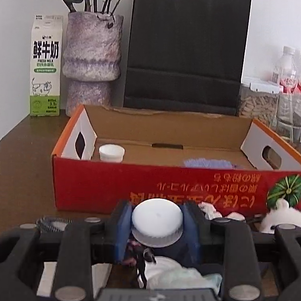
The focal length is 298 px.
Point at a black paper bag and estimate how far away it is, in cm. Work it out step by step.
Pixel: (186, 47)
Endpoints: (128, 42), (244, 55)
Apparent span = √((244 − 128)² + (55 − 42)²) = 117 px
Actual span ≈ 24.5 cm
Depth = focal length × actual span ÷ apparent span = 298 × 24.5 ÷ 117 = 62.4 cm
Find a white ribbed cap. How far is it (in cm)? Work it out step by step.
Pixel: (158, 218)
Endpoints: (157, 198), (157, 248)
Apparent span = 248 − 198 = 50 px
Actual span ≈ 2.4 cm
Depth = focal length × actual span ÷ apparent span = 298 × 2.4 ÷ 50 = 14.3 cm
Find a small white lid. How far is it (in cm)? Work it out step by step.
Pixel: (112, 153)
Endpoints: (99, 153), (124, 153)
Apparent span = 124 − 99 = 25 px
Actual span ≈ 3.9 cm
Depth = focal length × actual span ÷ apparent span = 298 × 3.9 ÷ 25 = 46.5 cm
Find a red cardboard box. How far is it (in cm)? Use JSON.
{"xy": [161, 186], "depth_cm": 31.9}
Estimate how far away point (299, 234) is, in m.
0.088
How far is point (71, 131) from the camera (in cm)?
38.8
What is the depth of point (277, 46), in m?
0.714
